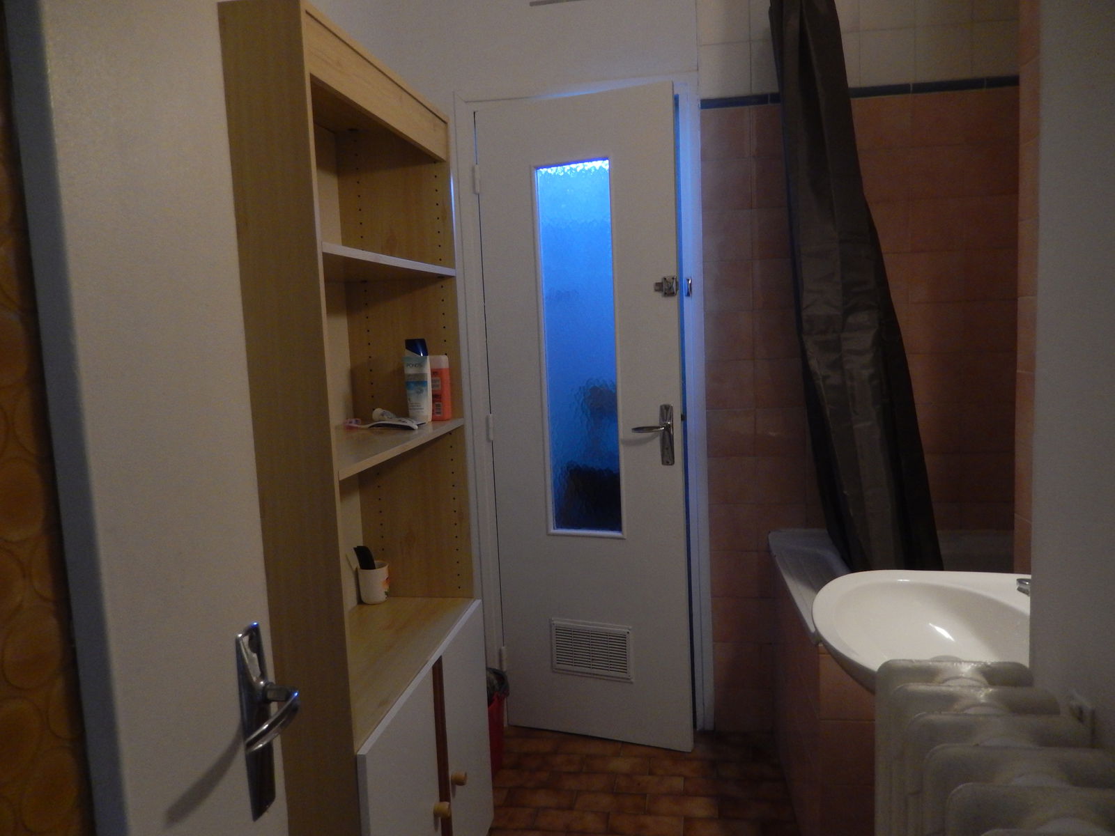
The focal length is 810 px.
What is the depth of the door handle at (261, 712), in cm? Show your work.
Endpoints: (252, 622), (267, 810)
True size: about 17.5 cm
Size in pixels = sqrt((267 - 252)^2 + (810 - 622)^2) = 189 px
Depth = focal length * true size / size in pixels = 810 * 17.5 / 189 = 75.0 cm
